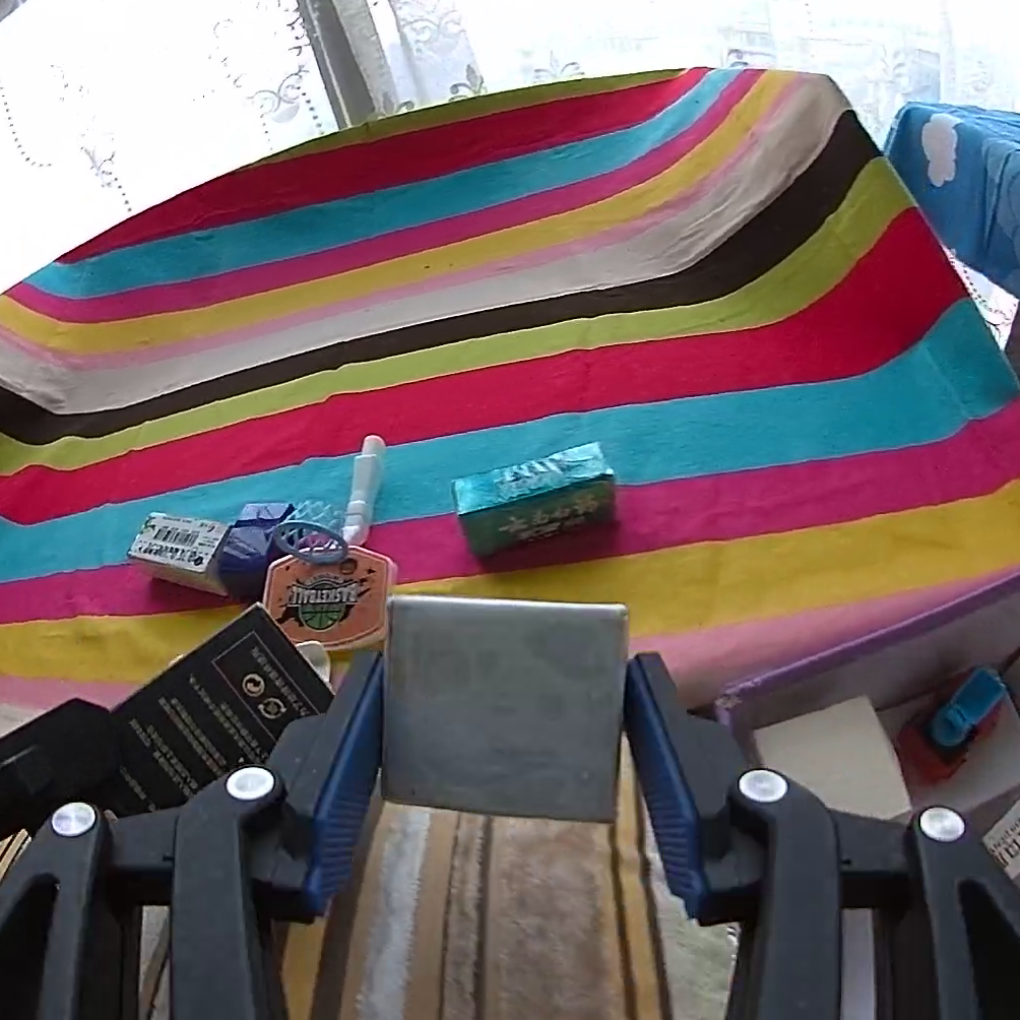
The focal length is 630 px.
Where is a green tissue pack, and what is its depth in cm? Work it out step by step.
Position in the image: (564, 491)
Endpoints: (459, 520), (614, 478)
Span in pixels = √((614 − 459)² + (520 − 478)²) = 161 px
True span ≈ 6.9 cm
Distance from the camera = focal length × true span ÷ span in pixels = 630 × 6.9 ÷ 161 = 27.0 cm
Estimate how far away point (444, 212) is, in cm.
57.6
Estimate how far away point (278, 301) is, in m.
0.56
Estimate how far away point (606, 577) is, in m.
0.27
